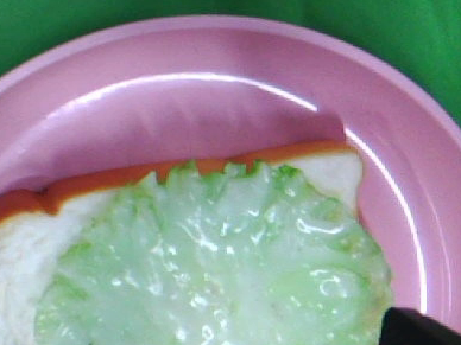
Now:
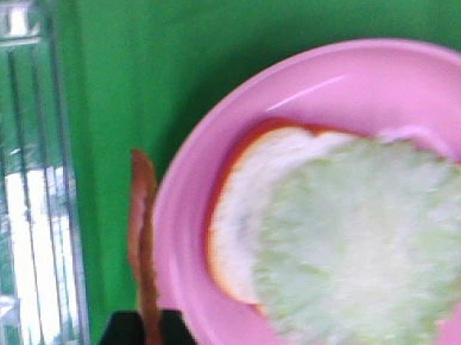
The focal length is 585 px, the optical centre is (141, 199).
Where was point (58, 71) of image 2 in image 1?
out of view
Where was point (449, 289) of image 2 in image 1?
[356, 331]
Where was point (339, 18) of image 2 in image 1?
[26, 8]
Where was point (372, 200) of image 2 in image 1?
[181, 266]
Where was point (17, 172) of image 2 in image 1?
out of view
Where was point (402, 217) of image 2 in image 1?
[236, 269]
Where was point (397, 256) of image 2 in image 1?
[257, 322]
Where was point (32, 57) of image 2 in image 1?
out of view
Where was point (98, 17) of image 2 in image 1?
out of view
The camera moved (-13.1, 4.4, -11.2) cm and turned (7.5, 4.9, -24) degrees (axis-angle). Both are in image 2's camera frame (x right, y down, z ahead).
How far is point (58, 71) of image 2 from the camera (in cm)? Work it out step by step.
Same point in image 1: out of view, so can't triangulate
Depth ≈ 30.2 cm
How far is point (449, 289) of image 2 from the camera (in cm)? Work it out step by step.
Same point in image 1: (356, 331)
Lens distortion: small
Corrected for the turn = (356, 331) rotated by (-7.5, -4.9, 24) degrees = (222, 477)
Disparity in x = 222 - 449 = -227 px
Pixels from centre = 222 - 141 = 81 px
Depth = (focal length * move right - pixels from centre * move ahead) / disparity = (585 * (-13.1) - 81 * (-11.2)) / (-227) = (-7663.5 - (-907.2)) / (-227) = -6756.3 / (-227) = 29.8 cm
